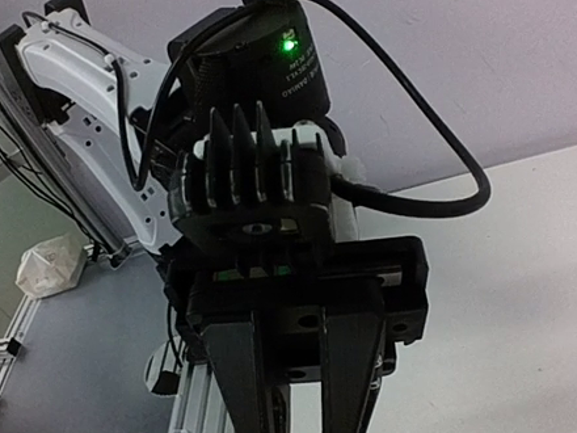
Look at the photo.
Input: Please determine whether the surface at x=447, y=120 is closer to the camera than the surface at x=39, y=269.
Output: yes
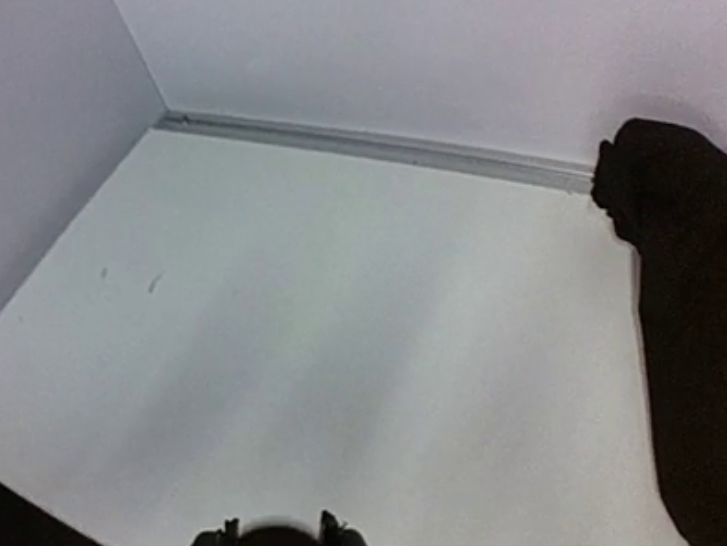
Input: Please determine whether the surface at x=96, y=146 is closer to the camera than the surface at x=253, y=314.
Output: no
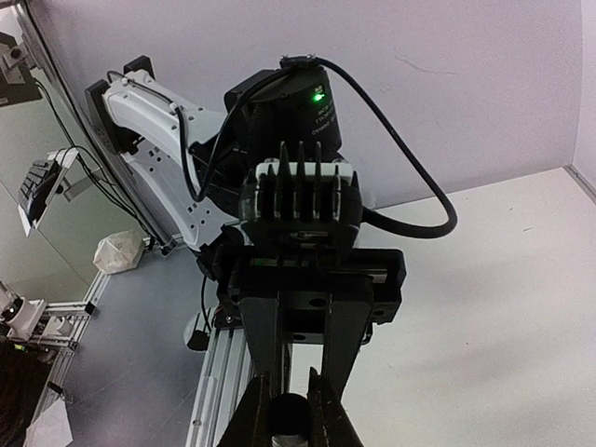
Input: Please determine whether the surface at x=237, y=76 is closer to the camera than the surface at x=386, y=206.
Output: yes
